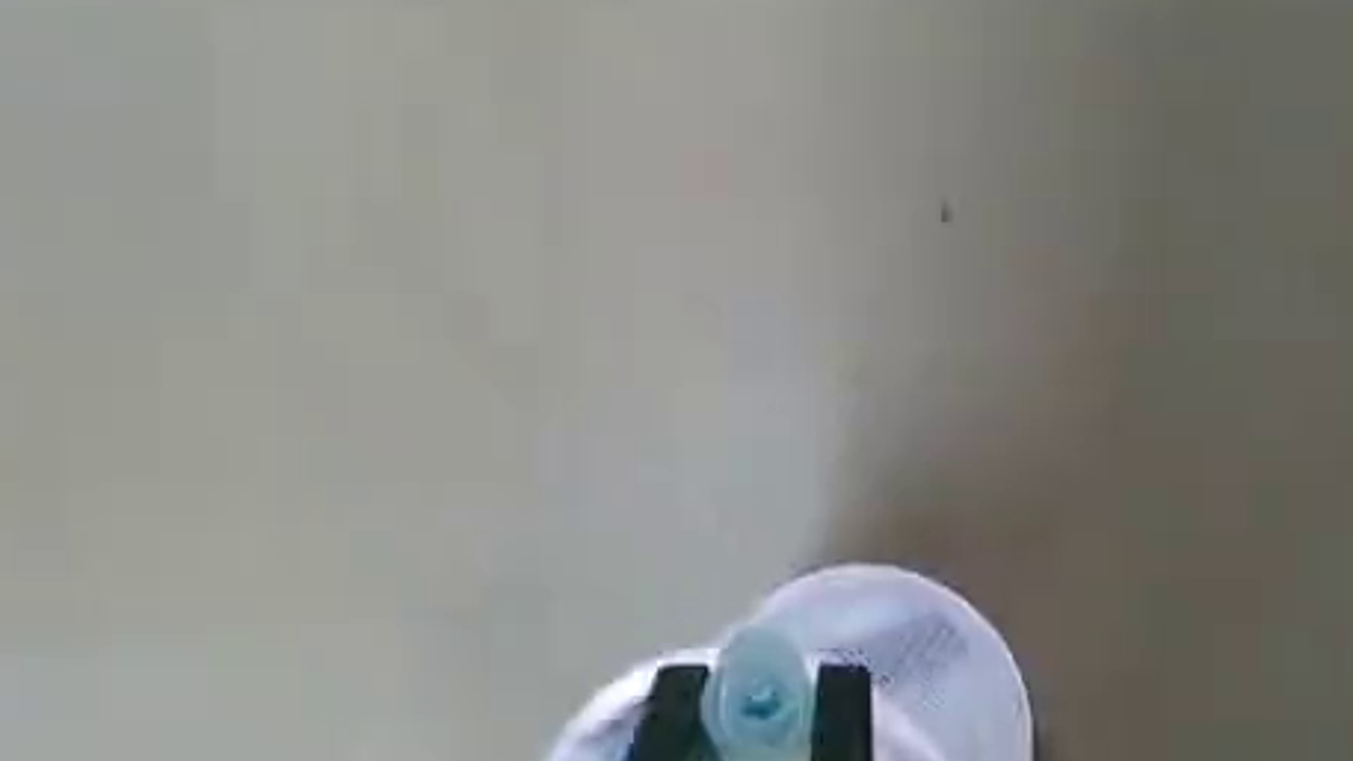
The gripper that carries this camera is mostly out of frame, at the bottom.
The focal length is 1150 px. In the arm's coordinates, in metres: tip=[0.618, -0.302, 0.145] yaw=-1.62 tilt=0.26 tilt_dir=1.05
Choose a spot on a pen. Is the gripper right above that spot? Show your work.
Pen: at (762, 715)
Going straight down, the gripper lands at: (767, 729)
Gap right in the image ≈ 0.002 m
Gap up in the image ≈ 0.004 m
Image right, in the arm's axes = (cos(yaw), sin(yaw)) = (cos(-1.62), sin(-1.62)) = (-0.049, -0.999)
Image up, in the arm's axes = (-sin(yaw), cos(yaw)) = (0.999, -0.049)
Move = gap right · image right + gap up · image up = 0.002 · (-0.049, -0.999) + 0.004 · (0.999, -0.049) = (0.004, -0.002) m
Goal = tip + move = (0.618, -0.302) + (0.004, -0.002) = (0.622, -0.304) m
Length of the move = √(0.004² + (-0.002)²) = 0.004 m
Lined up (within 0.02 m)? 0.004 < 0.02, so yes
